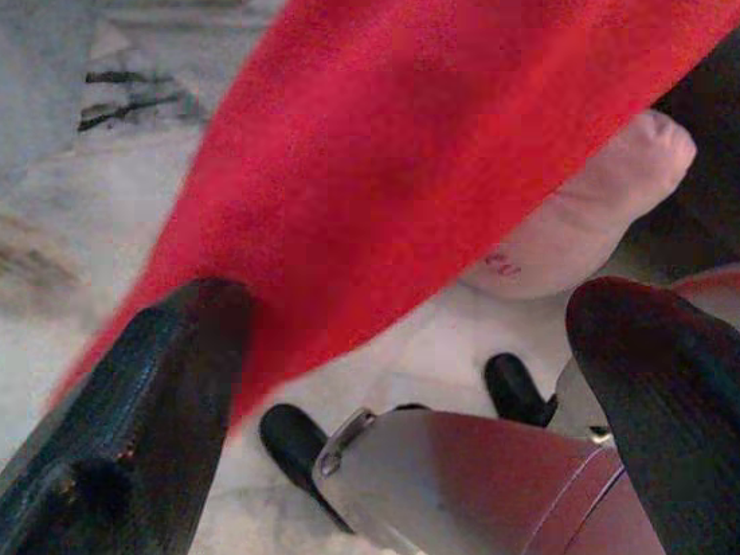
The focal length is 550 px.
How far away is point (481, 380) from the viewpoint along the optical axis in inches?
29.18

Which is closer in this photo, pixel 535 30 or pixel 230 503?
pixel 535 30

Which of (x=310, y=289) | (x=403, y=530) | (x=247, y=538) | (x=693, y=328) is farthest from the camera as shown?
(x=247, y=538)

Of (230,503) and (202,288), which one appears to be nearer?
(202,288)

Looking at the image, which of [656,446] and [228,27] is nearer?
[656,446]

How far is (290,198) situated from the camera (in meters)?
0.10

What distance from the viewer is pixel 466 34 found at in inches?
3.36

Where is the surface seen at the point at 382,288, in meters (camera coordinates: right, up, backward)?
(0.002, -0.002, -0.101)

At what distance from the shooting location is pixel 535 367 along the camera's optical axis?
76.4 cm

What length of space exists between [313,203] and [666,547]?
7.4cm

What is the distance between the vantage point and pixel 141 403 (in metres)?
0.06

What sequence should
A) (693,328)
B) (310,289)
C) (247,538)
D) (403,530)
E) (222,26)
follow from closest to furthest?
(693,328)
(310,289)
(403,530)
(247,538)
(222,26)

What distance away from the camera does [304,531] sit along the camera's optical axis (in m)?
0.64

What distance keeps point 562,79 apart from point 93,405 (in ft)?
0.27

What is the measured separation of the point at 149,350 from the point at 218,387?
1.7 centimetres

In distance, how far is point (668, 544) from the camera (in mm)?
75

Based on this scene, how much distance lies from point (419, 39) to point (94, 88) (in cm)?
79.4

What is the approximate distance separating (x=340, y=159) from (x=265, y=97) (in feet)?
0.10

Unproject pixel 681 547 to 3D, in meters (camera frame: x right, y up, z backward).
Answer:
(0.041, -0.036, -0.072)

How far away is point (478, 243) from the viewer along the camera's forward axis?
0.10 m

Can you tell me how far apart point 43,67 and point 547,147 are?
84.7 cm

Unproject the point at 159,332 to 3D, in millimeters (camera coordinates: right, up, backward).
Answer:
(-28, -7, -71)

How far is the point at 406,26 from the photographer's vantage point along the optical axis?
9.1 cm
